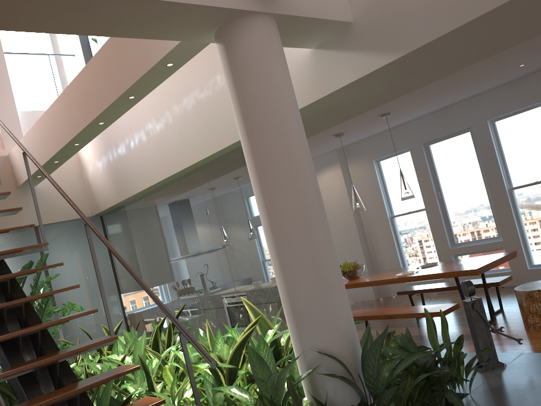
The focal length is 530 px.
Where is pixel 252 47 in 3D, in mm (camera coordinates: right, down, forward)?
(-86, -752, 2565)

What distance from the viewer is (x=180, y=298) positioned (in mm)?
5268

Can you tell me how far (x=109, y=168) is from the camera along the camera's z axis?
5700mm

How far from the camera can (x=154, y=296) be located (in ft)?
8.38

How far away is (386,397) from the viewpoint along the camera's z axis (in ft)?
7.70

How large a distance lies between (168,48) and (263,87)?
2.87 feet

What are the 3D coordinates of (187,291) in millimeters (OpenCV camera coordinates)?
(-817, 867, 5153)

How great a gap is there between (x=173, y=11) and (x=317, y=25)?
0.92 meters

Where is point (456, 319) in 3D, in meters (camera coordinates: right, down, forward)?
(2.23, 1.40, 6.34)

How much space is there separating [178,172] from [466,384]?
9.40ft

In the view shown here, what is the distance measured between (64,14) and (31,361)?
1763mm

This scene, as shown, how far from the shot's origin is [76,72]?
25.9 feet

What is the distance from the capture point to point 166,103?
4637 millimetres

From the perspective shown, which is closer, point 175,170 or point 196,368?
point 196,368

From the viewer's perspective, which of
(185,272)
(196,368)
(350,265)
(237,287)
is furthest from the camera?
(350,265)

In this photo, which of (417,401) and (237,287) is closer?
(417,401)

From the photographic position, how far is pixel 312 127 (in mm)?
4203

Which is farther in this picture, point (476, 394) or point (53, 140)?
point (53, 140)

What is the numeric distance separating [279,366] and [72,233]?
3650mm

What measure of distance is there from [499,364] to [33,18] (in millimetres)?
3161

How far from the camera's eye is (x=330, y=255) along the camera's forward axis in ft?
8.38

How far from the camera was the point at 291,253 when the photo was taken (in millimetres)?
2512

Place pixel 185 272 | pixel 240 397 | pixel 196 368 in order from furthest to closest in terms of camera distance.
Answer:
pixel 185 272 > pixel 196 368 > pixel 240 397
